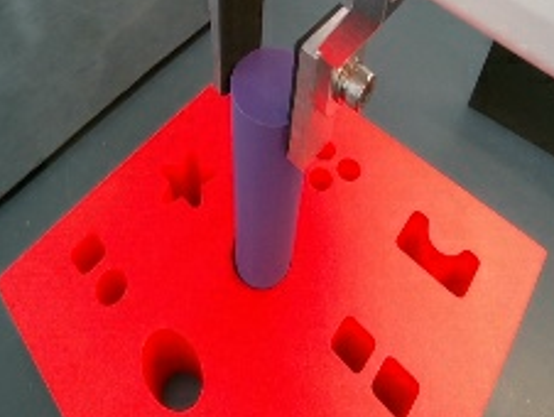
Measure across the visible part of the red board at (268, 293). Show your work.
Real size ≈ 29.6 cm
Edges: (1, 293), (530, 293)
Size in pixels = 530 - 1 = 529 px
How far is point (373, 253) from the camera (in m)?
0.221
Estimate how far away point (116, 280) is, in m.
0.230
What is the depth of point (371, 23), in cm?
11.1
